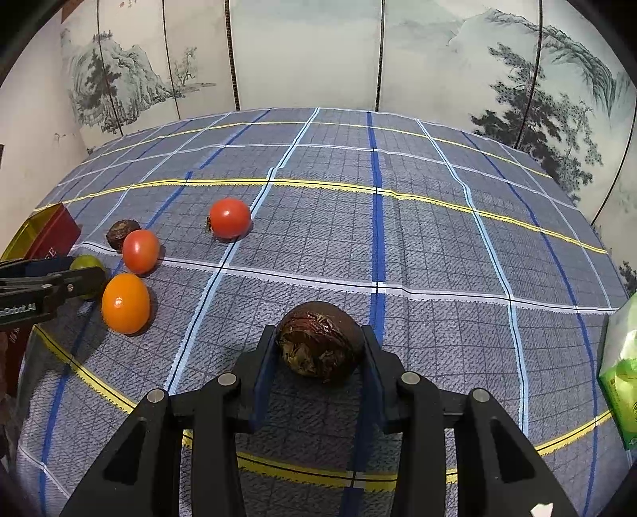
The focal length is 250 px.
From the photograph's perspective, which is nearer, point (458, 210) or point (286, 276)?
point (286, 276)

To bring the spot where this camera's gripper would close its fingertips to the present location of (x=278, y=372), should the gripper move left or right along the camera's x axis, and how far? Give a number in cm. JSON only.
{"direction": "left", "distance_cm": 2.0}

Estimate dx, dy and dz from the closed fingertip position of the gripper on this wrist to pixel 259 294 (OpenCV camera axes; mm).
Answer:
(-35, -22, 16)

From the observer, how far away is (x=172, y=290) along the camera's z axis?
0.146 meters

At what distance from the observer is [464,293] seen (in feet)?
0.464

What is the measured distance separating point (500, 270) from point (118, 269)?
31.4cm

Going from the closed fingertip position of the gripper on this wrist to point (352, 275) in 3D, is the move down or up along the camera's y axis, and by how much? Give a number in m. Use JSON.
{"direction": "up", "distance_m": 0.033}

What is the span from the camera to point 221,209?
15.9 centimetres

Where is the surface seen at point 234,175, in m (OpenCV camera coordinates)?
(-0.089, -0.103, 0.242)

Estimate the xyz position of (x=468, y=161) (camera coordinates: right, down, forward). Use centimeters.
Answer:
(22.6, -16.0, 28.4)

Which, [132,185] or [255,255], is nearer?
[255,255]

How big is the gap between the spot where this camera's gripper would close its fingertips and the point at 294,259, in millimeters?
57

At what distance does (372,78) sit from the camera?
1.927ft

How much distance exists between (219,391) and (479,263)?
0.187 m

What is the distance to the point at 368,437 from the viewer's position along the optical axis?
0.302 feet

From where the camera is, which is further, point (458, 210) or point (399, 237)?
point (458, 210)

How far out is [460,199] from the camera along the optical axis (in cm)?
21.4

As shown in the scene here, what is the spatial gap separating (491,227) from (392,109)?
0.676m

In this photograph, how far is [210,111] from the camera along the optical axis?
0.792 metres

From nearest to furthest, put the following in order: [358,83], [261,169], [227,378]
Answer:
[227,378]
[261,169]
[358,83]

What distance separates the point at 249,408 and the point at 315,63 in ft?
2.845

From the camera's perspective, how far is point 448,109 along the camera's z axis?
0.563m

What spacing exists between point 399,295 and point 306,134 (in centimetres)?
28.5

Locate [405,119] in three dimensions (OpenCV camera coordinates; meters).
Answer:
(0.179, -0.303, 0.401)

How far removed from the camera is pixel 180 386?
0.106 meters

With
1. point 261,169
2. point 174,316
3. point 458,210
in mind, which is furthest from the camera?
point 261,169

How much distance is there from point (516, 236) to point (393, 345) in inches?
7.25
